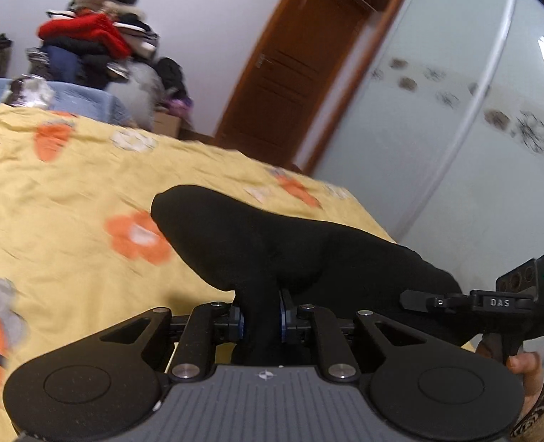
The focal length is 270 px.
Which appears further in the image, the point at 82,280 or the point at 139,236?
the point at 139,236

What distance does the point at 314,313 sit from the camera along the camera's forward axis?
95mm

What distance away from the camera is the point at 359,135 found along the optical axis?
134.6 cm

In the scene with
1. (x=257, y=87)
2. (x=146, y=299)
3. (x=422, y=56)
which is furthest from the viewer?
(x=257, y=87)

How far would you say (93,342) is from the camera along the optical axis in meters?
0.06

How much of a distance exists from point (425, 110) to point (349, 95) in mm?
551

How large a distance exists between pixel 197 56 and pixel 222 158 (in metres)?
1.90

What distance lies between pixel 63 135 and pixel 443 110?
1.28 meters

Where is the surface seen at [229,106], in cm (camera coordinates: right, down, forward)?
(-38.7, -106.5, 227.7)

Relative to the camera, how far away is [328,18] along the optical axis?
201.3 centimetres

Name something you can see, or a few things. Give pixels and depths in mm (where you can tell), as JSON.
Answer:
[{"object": "pale sliding wardrobe door", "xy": [446, 135], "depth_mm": 864}, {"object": "black pants", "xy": [268, 242]}, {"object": "brown door", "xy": [286, 81], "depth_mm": 2313}, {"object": "yellow flowered bedspread", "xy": [72, 192], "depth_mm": 293}]

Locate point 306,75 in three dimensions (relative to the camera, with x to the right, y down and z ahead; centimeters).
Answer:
(34.5, -143.4, 233.2)

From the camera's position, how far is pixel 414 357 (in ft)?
0.20

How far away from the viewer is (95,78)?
46.26 inches

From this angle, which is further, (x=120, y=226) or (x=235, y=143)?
(x=235, y=143)

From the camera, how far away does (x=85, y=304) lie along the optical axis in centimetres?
19.1

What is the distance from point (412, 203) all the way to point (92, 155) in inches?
42.09

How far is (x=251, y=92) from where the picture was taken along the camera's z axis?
2264 millimetres
